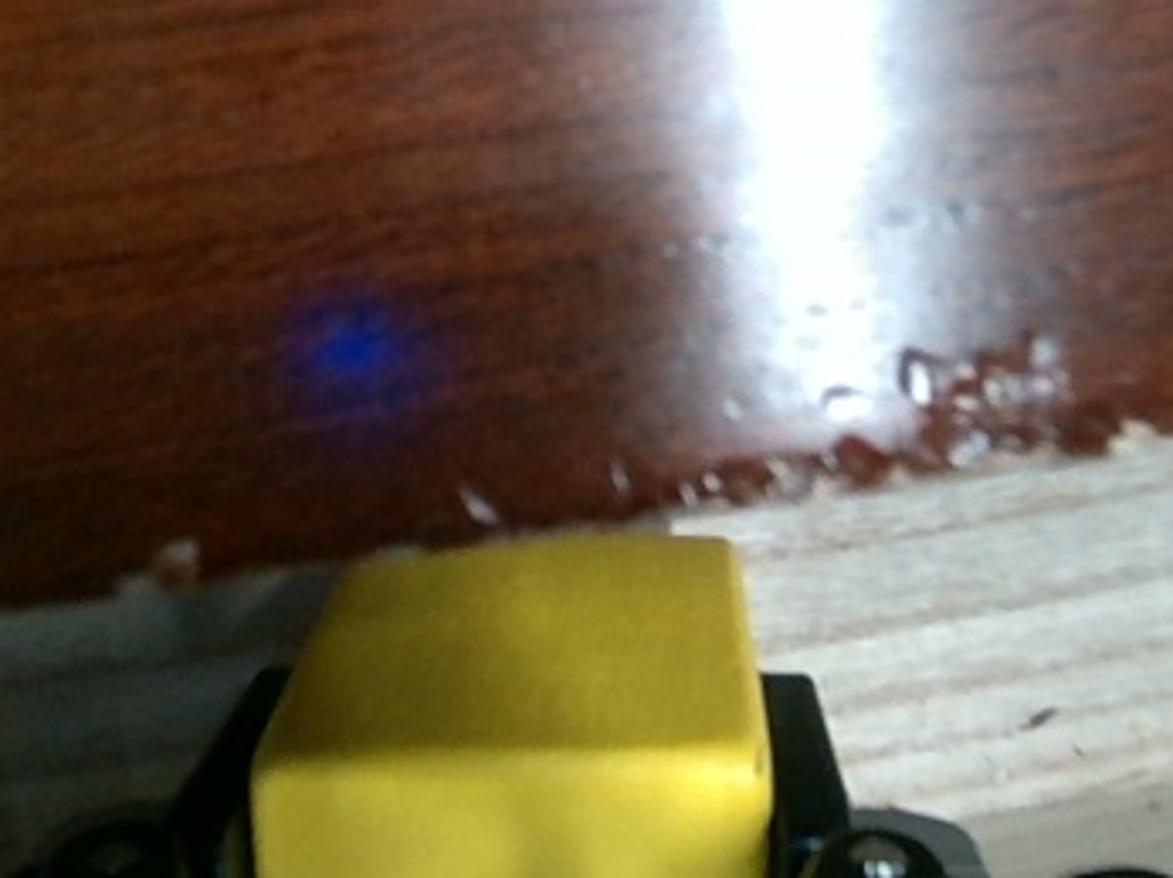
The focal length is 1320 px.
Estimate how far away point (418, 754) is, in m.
0.128
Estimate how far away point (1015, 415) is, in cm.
9.4
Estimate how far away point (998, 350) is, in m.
0.094
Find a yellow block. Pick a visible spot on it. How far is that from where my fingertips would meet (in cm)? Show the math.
Where the fingertips would meet: at (542, 747), depth ≈ 16.4 cm
Yellow block: at (510, 788), depth ≈ 12.7 cm
Ahead = object depth - fingertip depth = 12.7 - 16.4 = -3.7 cm
Right of the fingertips ≈ -0.1 cm
Down from the fingertips ≈ -0.9 cm
Straight-line distance = √(ahead² + right² + down²) = √((-3.7)² + (-0.1)² + (-0.9)²) = 3.8 cm
